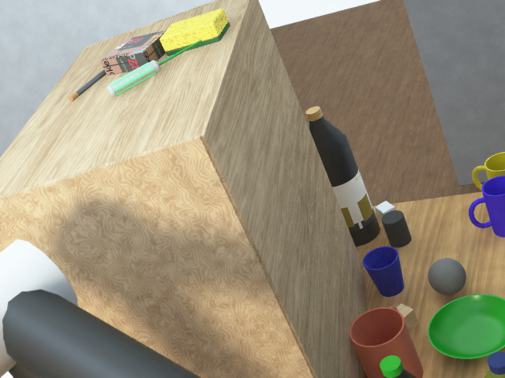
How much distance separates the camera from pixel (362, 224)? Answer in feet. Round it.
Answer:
5 ft.
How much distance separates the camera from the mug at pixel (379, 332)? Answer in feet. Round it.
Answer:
4 ft.
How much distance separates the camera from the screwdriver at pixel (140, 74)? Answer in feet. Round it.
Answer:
4 ft.
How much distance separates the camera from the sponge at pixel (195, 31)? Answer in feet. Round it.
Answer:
4 ft.
